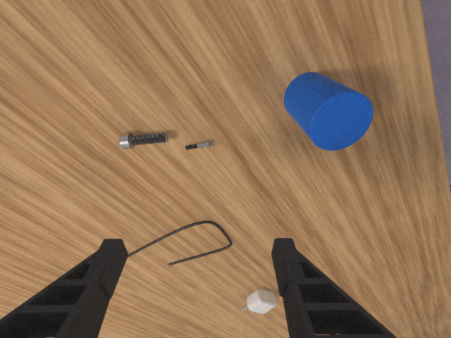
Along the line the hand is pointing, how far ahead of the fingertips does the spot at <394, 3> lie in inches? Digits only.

4.4

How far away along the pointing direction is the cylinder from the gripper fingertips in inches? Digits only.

2.1

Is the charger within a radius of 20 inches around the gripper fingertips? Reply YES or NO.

YES

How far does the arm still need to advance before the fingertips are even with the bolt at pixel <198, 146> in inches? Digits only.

3.9

